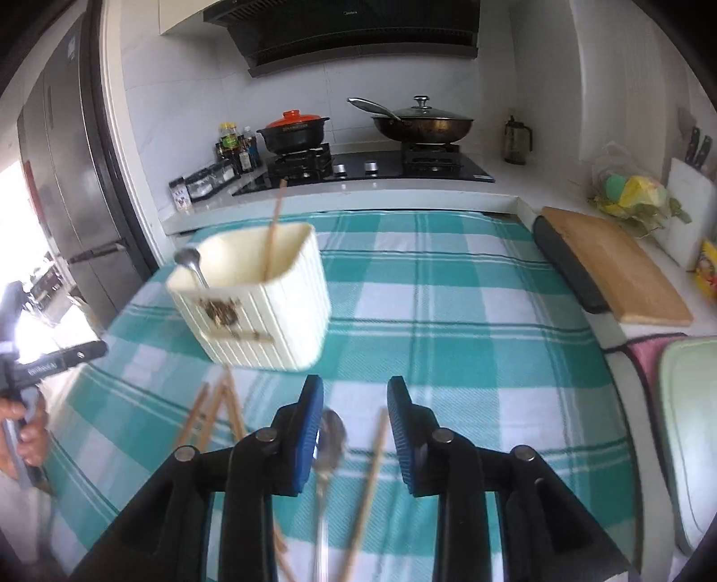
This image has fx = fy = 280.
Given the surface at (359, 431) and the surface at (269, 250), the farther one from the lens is the surface at (269, 250).
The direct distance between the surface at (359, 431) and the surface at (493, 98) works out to 49 inches.
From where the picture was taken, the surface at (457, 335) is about 13 inches away.
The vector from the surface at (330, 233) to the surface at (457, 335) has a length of 14 inches.
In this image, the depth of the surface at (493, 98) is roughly 30 inches.
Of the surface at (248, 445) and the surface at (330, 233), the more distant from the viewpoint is the surface at (330, 233).
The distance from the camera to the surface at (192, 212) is 28 inches.
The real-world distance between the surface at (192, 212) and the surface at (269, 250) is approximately 23 inches.
